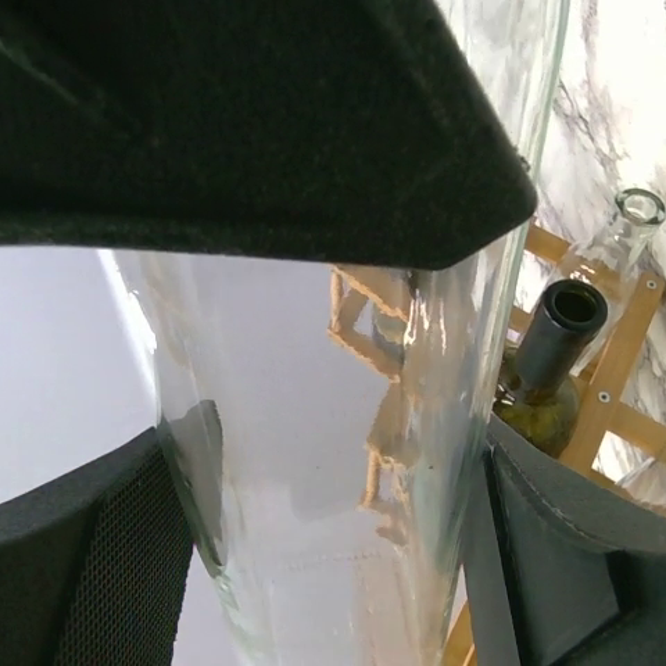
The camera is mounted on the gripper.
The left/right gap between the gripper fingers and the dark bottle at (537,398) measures 10 centimetres to the right.
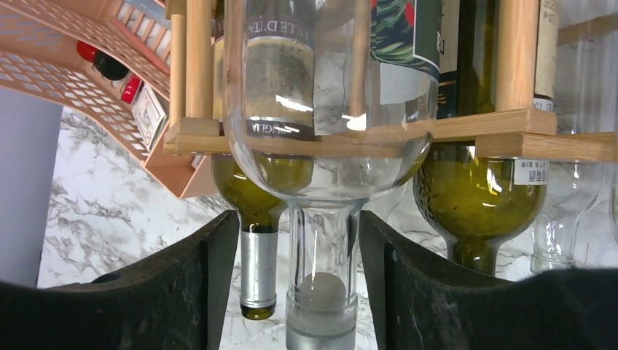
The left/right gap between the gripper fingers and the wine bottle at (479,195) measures 10 centimetres to the right.
